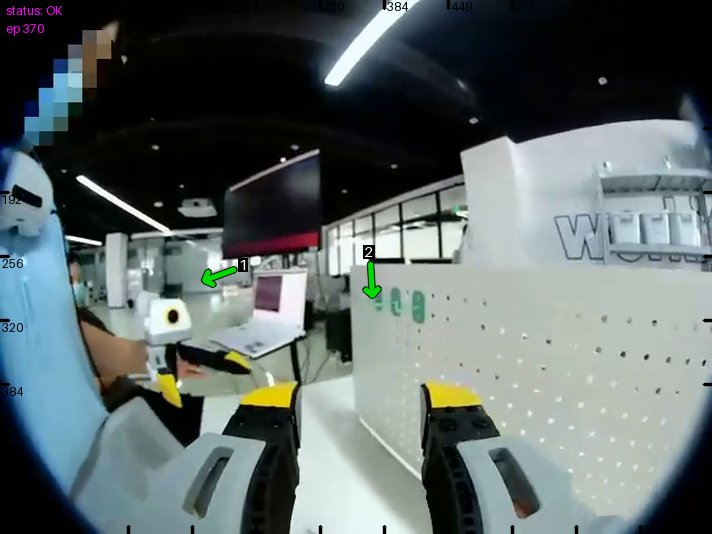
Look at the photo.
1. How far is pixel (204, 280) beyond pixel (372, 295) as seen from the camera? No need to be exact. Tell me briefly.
Pixel (204, 280) is farther from the camera than pixel (372, 295) by 398 cm.
